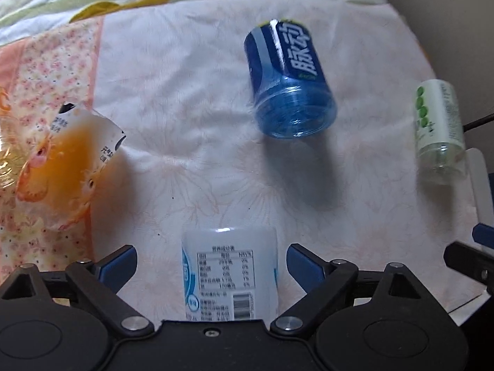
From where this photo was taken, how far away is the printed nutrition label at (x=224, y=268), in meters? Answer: 0.136 m
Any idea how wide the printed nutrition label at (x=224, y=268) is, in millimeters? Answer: 30 mm
